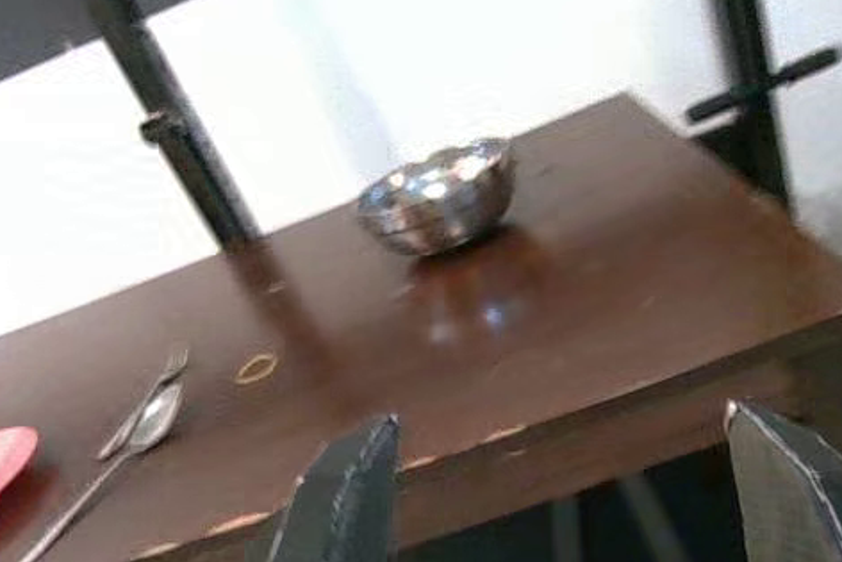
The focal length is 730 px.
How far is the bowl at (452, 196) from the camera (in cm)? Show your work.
Real span: about 13.1 cm
Edge pixels: (369, 232), (512, 171)
Span in pixels = sqrt((512 - 369)^2 + (232 - 171)^2) = 155 px
Depth = focal length * real span / span in pixels = 730 * 13.1 / 155 = 61.7 cm
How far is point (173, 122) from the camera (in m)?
0.986
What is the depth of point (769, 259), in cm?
42.7
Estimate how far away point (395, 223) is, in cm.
59.5
